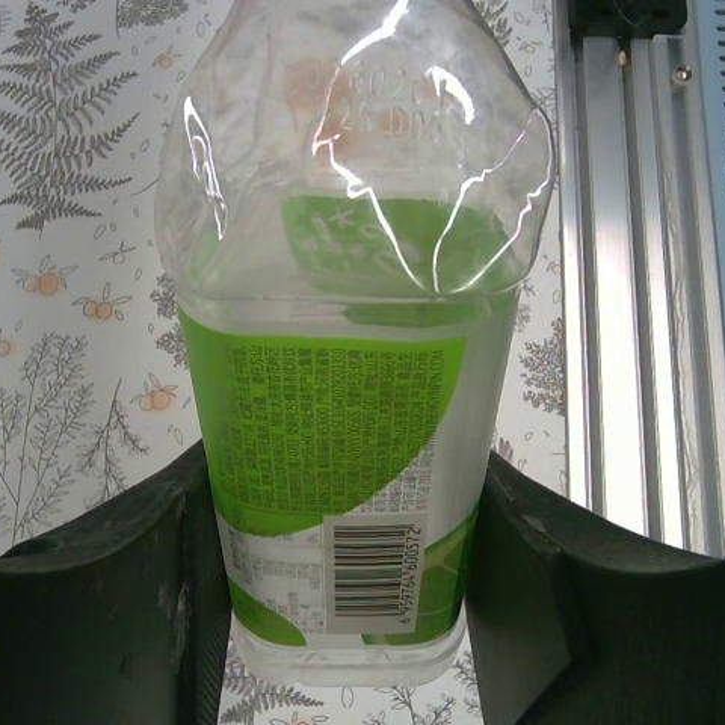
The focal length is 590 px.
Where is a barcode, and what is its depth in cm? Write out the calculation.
Pixel: (372, 558)
Edges: (333, 574), (419, 574)
Size in the image = 419 - 333 = 86 px
Real size ≈ 1.5 cm
Depth = focal length × real size / size in the image = 590 × 1.5 / 86 = 10.3 cm
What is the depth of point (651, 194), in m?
0.345
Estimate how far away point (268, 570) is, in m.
0.104
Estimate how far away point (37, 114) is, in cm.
35.7
